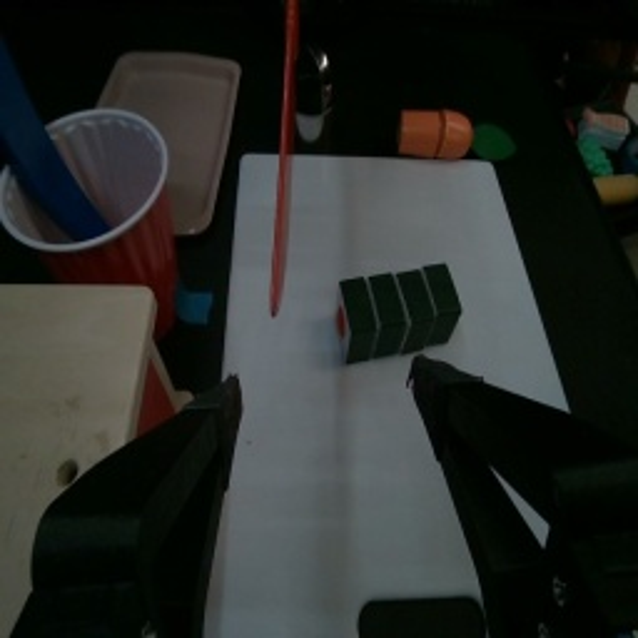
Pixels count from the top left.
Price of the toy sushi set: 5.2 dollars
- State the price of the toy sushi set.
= 5.2 dollars
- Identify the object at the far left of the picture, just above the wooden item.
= It is a red cup with a white rim and interior.
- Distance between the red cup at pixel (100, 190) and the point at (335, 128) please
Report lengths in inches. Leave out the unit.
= 10.6
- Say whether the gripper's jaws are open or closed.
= Open
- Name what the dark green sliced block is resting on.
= The white board
